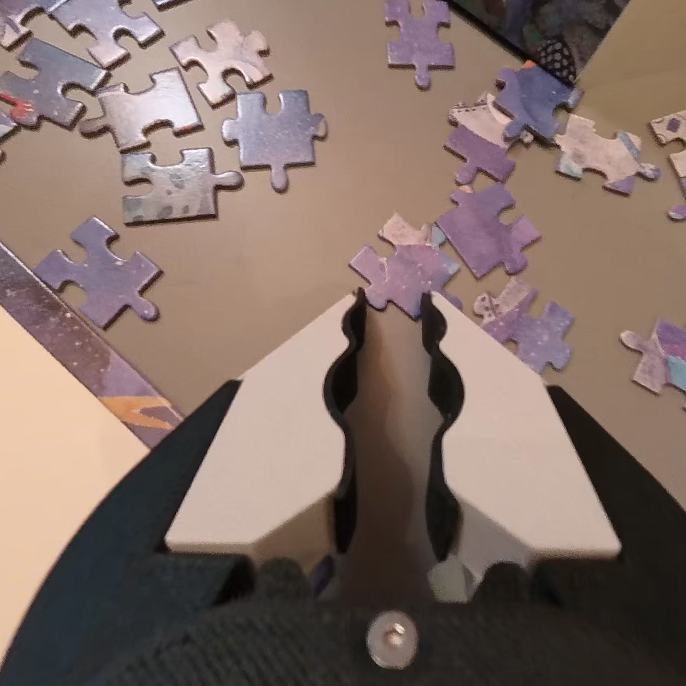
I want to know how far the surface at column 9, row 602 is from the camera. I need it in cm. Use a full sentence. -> From the viewpoint of this photo, the surface at column 9, row 602 is 14.3 centimetres away.
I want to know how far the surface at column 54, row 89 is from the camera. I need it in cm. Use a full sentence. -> From the viewpoint of this photo, the surface at column 54, row 89 is 17.5 centimetres away.
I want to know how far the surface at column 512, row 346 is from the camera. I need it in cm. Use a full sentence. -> From the viewpoint of this photo, the surface at column 512, row 346 is 15.1 centimetres away.
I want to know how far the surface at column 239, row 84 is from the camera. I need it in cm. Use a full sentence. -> From the viewpoint of this photo, the surface at column 239, row 84 is 17.6 centimetres away.
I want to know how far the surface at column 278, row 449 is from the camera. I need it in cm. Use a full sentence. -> From the viewpoint of this photo, the surface at column 278, row 449 is 8.1 centimetres away.
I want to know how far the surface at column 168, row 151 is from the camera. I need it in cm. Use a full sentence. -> From the viewpoint of this photo, the surface at column 168, row 151 is 17.0 centimetres away.
